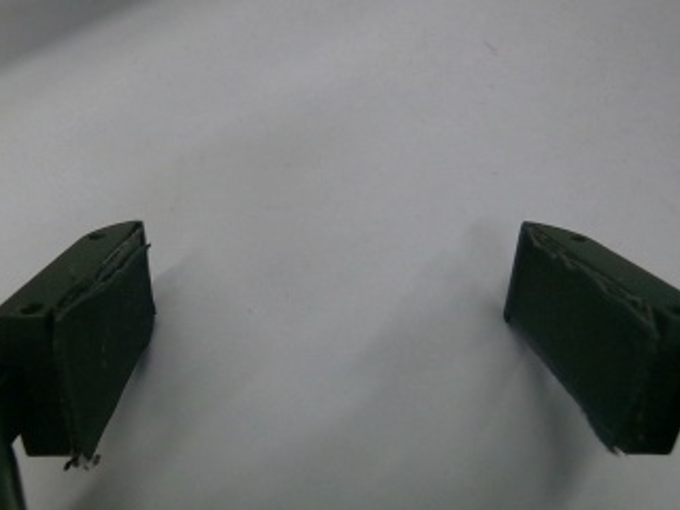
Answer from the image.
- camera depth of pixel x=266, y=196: 11.6 centimetres.
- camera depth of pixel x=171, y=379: 9.5 centimetres.
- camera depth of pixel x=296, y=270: 10.8 centimetres.
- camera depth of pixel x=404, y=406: 9.7 centimetres.
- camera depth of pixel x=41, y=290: 6.2 centimetres.
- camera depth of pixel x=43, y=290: 6.2 centimetres.
